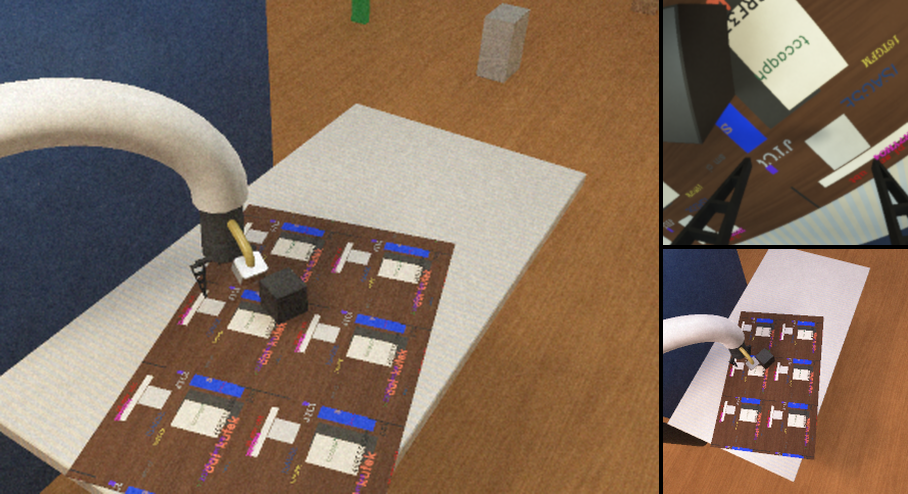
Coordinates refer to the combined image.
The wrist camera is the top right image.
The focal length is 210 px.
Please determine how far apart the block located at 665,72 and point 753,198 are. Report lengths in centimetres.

13.7

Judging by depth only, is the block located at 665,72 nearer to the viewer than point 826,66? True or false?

True

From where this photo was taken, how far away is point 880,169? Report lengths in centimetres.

9.8

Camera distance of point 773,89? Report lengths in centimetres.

12.7

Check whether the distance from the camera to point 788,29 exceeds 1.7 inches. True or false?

True

